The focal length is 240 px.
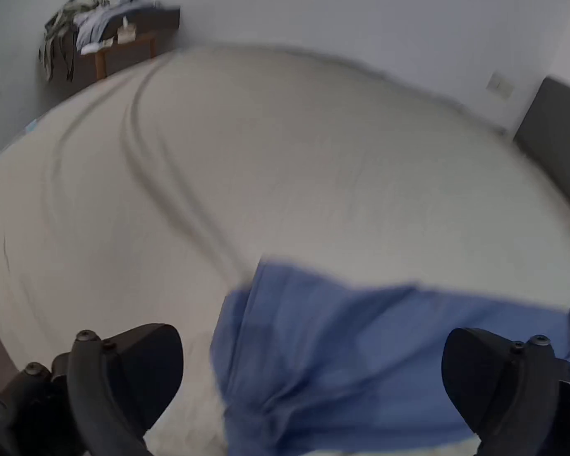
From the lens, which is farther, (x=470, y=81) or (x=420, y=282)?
(x=470, y=81)

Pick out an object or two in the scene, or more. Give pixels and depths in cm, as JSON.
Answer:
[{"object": "wooden desk", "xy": [139, 40], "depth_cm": 72.2}]

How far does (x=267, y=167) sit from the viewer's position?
1.156 feet

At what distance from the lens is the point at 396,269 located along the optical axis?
26.2 centimetres

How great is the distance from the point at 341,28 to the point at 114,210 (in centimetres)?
127.8

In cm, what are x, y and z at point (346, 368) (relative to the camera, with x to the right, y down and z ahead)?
(5.3, 13.2, 18.9)

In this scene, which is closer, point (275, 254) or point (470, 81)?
point (275, 254)

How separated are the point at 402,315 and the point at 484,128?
4.256 ft

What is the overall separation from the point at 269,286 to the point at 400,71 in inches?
51.31

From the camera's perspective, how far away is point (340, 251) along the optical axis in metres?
0.271

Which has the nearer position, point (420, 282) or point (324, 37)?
point (420, 282)

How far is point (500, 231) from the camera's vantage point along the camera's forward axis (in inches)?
13.16

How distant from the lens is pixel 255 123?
1.447 ft

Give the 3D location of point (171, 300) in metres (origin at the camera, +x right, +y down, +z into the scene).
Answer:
(-0.112, 0.071, 0.210)

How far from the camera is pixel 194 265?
0.238m

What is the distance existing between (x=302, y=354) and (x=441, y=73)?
4.622 feet

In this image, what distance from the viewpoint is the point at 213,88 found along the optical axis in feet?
1.819

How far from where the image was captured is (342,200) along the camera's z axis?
1.076 ft
